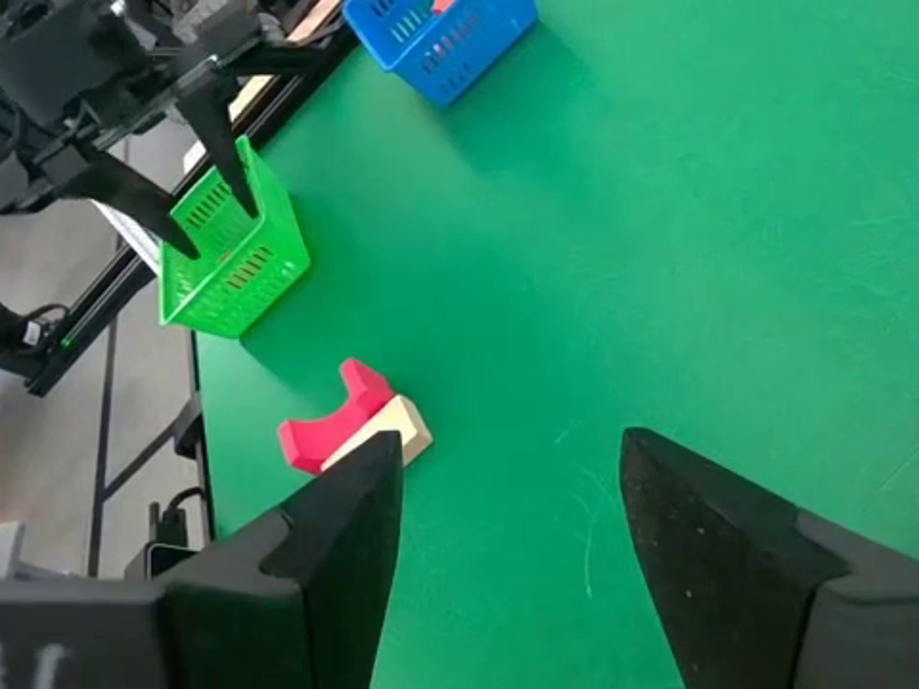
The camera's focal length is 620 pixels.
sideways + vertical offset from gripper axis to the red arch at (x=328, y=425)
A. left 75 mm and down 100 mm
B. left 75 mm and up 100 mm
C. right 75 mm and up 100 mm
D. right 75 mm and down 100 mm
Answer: A.
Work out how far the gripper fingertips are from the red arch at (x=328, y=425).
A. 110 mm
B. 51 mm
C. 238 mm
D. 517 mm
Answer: C.
